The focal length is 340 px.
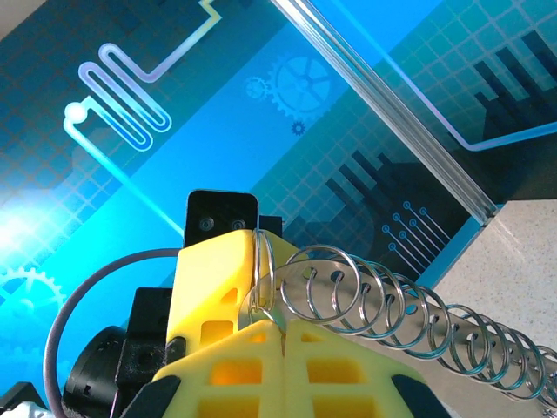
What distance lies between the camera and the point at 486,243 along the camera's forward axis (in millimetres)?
669

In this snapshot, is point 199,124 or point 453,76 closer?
point 453,76

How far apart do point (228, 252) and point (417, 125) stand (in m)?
0.745

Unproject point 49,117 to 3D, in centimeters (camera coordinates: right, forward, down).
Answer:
(-44.4, 64.9, -18.4)

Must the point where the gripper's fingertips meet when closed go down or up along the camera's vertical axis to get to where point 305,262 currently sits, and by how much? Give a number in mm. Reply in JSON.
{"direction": "up", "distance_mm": 18}

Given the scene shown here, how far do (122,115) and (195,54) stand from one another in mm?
193

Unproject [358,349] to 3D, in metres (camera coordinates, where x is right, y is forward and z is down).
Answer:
(0.017, 0.073, 0.029)

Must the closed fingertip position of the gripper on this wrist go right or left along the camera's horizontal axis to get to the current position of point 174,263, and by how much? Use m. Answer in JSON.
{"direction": "left", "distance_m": 0.216}

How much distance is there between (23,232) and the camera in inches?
25.42

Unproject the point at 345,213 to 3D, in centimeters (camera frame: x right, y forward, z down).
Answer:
(14.4, 75.2, 0.3)

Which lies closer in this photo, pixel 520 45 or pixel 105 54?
pixel 520 45

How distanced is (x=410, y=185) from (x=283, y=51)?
0.409 m

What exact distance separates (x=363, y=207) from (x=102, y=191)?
0.545 metres

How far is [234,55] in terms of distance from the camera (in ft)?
2.332

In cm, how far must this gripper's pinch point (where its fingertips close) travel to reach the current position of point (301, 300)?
1.6

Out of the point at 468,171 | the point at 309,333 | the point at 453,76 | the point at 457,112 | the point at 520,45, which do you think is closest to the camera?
the point at 309,333

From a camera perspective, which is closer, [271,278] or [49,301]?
[271,278]

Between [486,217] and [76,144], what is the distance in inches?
34.89

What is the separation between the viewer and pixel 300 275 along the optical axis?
0.358ft

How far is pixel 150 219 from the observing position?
68.4 centimetres

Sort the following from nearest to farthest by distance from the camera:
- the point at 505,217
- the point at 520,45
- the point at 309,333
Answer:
the point at 309,333 → the point at 520,45 → the point at 505,217

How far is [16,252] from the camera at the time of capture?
644 millimetres

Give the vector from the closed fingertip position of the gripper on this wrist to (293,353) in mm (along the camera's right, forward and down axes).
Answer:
(2, -21, -5)

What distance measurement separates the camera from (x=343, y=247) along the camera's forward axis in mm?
750

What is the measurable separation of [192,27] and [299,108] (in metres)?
0.274

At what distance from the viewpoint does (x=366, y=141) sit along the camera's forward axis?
2.489 feet

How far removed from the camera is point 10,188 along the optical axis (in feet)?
2.100
